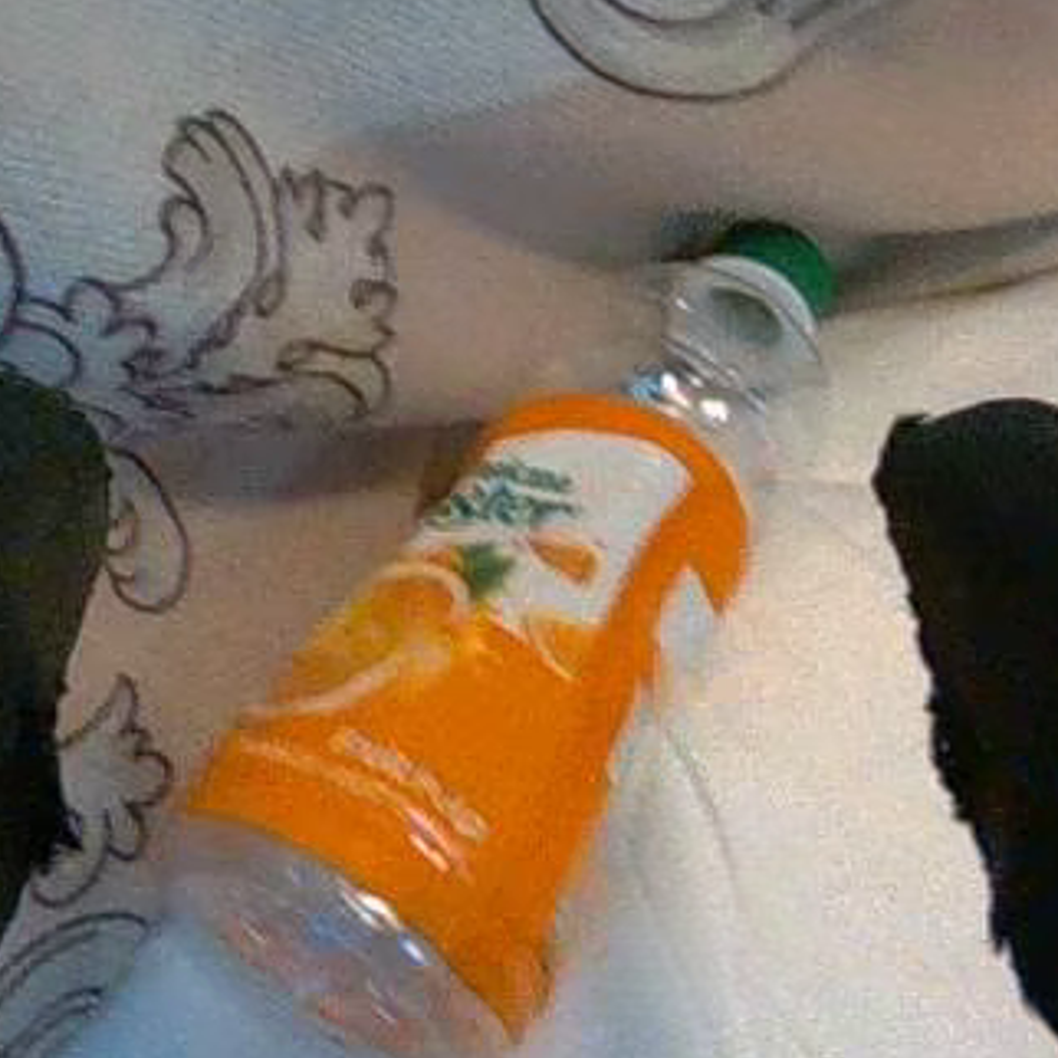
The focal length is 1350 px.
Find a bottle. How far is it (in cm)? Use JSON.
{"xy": [379, 842], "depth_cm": 17.2}
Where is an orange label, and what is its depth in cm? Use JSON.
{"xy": [432, 747], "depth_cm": 18.0}
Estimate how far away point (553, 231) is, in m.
0.24
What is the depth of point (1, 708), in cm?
7.7
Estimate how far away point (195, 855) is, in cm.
18.6
